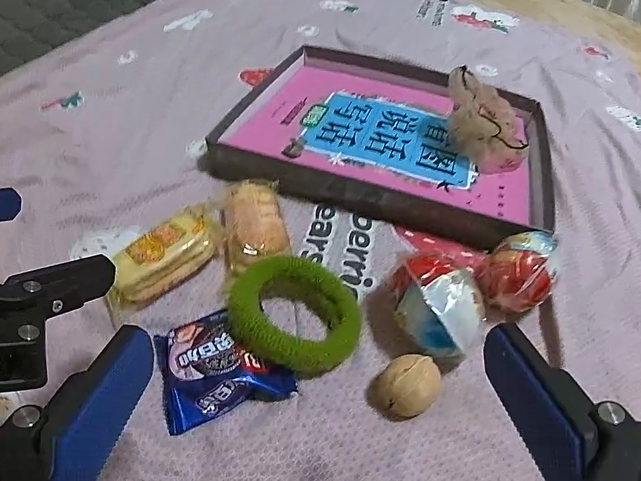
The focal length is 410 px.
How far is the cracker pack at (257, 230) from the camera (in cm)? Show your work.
Real size ≈ 4.6 cm
Edges: (223, 234), (286, 228)
Apparent size = √((286 - 223)² + (234 - 228)²) = 63 px
Distance from the camera = focal length × real size / apparent size = 410 × 4.6 / 63 = 29.9 cm
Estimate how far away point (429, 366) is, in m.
0.20
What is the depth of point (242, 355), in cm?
20.8
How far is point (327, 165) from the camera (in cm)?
36.6
